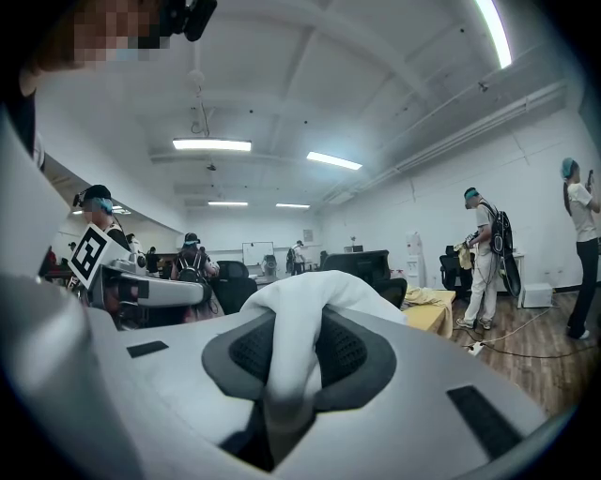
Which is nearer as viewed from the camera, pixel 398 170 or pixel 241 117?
pixel 241 117

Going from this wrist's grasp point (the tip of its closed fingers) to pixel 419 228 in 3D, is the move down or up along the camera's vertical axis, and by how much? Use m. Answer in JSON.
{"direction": "up", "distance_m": 0.279}

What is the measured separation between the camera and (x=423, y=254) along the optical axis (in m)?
2.786

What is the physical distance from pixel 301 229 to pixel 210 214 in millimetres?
4033

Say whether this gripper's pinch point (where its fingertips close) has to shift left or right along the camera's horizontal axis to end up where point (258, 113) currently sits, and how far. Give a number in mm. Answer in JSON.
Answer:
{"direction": "left", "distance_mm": 848}

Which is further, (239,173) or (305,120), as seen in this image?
(239,173)

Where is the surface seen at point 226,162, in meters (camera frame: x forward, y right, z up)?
(3.323, -2.026, 2.034)

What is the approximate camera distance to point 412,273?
283.4 cm

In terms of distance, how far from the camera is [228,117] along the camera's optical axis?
7.120 ft

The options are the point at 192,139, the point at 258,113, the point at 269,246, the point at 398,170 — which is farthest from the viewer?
the point at 269,246

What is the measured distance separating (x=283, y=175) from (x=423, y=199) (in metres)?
3.954

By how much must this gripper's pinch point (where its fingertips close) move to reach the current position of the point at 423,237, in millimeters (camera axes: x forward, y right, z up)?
(2657, 2915, 51)

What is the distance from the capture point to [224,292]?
1188mm

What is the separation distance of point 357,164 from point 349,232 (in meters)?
2.884

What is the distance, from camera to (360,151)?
11.334ft

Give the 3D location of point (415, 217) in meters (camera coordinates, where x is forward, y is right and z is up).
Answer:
(2.946, 2.816, 0.486)

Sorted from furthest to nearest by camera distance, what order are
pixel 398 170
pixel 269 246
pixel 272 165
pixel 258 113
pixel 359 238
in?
pixel 269 246
pixel 359 238
pixel 272 165
pixel 398 170
pixel 258 113

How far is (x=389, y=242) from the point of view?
370.1 cm

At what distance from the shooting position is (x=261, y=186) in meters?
4.708

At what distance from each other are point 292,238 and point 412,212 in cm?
467.2

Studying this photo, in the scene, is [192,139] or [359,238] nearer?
[192,139]

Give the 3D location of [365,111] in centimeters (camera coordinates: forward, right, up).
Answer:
(224.5, 135.1, 267.4)

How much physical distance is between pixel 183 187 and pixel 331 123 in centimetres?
491.4

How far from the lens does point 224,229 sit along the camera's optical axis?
5423mm

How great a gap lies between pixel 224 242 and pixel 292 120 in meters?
4.907

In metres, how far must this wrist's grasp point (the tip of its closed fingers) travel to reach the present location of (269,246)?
6.042

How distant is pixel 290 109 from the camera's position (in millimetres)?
2226
